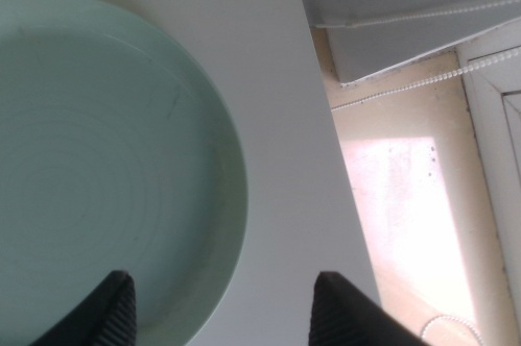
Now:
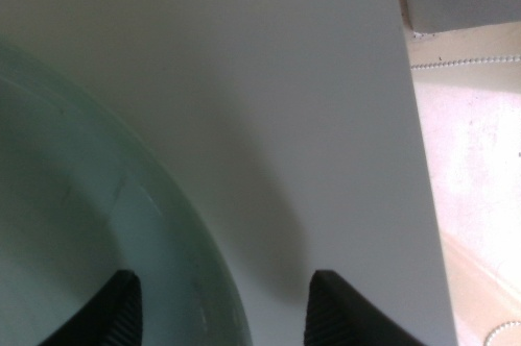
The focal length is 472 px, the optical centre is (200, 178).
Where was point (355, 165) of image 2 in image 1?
[300, 97]
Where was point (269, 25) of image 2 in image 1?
[253, 24]
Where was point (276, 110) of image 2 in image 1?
[257, 68]
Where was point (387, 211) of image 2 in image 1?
[318, 121]
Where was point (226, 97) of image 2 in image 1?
[231, 61]
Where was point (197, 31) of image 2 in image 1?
[217, 27]
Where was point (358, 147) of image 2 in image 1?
[301, 87]
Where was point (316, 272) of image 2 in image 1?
on the gripper
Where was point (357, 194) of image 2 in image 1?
[302, 112]
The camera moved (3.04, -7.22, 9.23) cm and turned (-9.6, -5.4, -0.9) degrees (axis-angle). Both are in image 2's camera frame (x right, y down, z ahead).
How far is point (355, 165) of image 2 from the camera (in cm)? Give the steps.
Same point in image 1: (300, 97)
Lens distortion: small
With the camera's turn undone = (300, 97) rotated by (9.6, 5.4, 0.9) degrees = (355, 11)
Parallax in y = 11 - 165 = -154 px
Pixels from centre = 11 - 178 = -167 px
Depth = (focal length · move down - pixels from centre · move ahead) / parallax = (472 · (-7.22) - (-167) · 9.23) / (-154) = (-3407.84 - (-1541.41)) / (-154) = -1866.43 / (-154) = 12.1 cm
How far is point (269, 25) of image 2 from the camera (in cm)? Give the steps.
Same point in image 1: (253, 24)
Lens distortion: small
With the camera's turn undone = (253, 24) rotated by (9.6, 5.4, 0.9) degrees = (308, -72)
Parallax in y = -72 - 25 = -97 px
Pixels from centre = -72 - 178 = -250 px
Depth = (focal length · move down - pixels from centre · move ahead) / parallax = (472 · (-7.22) - (-250) · 9.23) / (-97) = (-3407.84 - (-2307.5)) / (-97) = -1100.34 / (-97) = 11.3 cm
